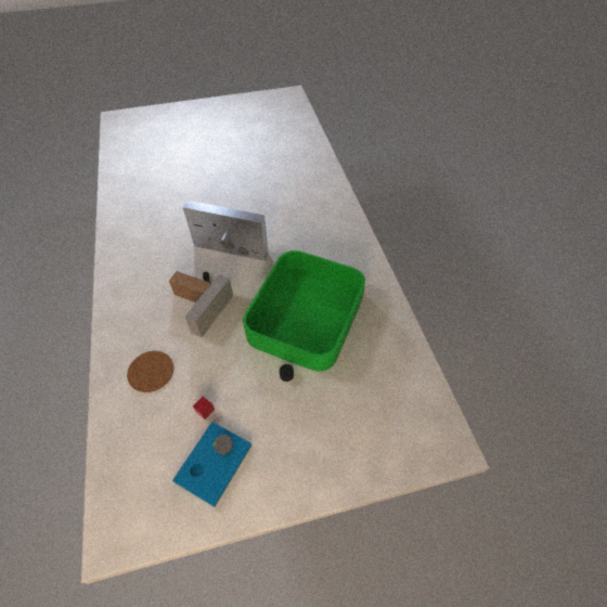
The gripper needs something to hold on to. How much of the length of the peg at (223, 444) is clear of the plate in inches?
About 0.3 inches
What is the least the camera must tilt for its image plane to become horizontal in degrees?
About 36 deg
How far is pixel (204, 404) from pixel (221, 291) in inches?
About 9.6 inches
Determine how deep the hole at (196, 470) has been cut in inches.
About 0.3 inches
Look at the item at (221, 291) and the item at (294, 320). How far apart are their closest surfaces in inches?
About 2.8 inches
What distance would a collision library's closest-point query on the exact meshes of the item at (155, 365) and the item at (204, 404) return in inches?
About 3.4 inches
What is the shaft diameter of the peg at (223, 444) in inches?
About 1.3 inches
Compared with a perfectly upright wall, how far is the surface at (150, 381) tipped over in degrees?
About 90 deg
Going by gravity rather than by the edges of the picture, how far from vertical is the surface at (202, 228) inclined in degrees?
About 0 deg
